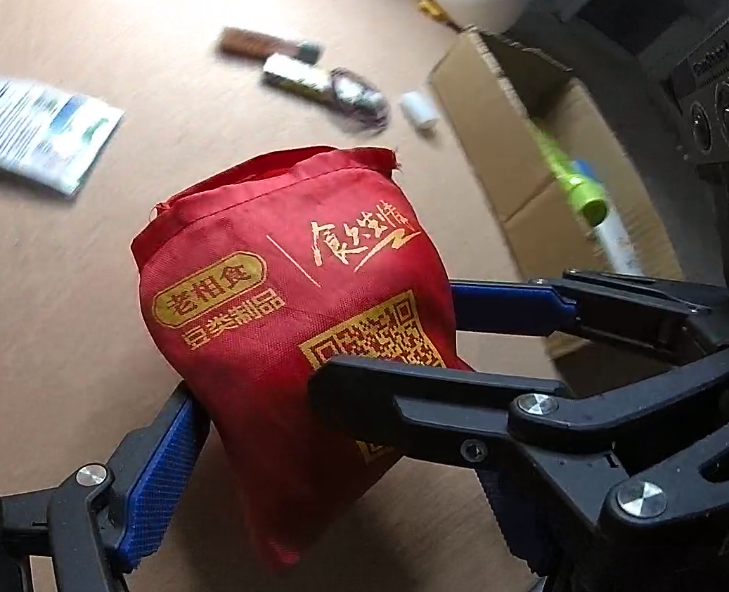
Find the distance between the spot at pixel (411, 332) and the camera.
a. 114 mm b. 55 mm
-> a.
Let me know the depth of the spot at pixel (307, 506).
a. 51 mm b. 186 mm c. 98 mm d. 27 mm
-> c.
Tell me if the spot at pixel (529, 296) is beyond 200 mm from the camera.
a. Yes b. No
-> b.
